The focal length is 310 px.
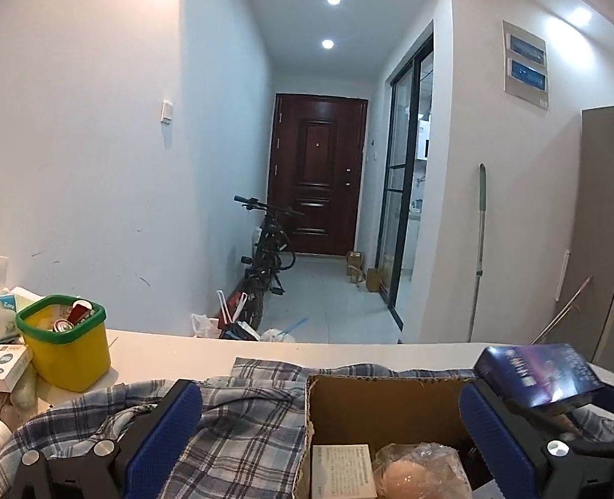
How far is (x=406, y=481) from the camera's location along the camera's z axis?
0.16 m

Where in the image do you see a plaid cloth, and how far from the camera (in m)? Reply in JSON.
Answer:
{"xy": [231, 481], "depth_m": 0.207}

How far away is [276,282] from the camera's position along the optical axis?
2.84 metres

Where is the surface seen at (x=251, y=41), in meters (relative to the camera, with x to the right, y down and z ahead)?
(-0.491, -1.766, 2.164)

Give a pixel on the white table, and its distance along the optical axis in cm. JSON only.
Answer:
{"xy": [171, 350], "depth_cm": 41.6}

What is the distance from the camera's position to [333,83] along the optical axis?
3693 millimetres

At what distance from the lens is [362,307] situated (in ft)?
8.35

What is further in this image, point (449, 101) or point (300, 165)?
point (300, 165)

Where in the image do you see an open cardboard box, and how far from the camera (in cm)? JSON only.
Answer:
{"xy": [383, 405], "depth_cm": 22.3}

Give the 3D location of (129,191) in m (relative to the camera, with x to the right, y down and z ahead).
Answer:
(-0.615, -0.218, 0.944)

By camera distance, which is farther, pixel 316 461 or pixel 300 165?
pixel 300 165

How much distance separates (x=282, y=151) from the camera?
3.92m

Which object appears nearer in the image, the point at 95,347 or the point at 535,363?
the point at 535,363

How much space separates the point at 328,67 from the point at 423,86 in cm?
160.0

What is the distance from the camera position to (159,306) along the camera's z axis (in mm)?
1215

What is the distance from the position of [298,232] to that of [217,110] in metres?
2.52

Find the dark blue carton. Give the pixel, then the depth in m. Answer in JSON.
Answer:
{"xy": [539, 375], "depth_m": 0.134}

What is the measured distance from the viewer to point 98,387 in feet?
0.98

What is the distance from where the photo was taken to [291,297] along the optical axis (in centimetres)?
267.6

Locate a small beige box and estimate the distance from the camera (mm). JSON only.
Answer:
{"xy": [342, 476], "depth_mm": 164}

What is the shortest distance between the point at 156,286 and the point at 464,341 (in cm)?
158.4

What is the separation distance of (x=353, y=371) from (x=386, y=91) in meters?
3.26
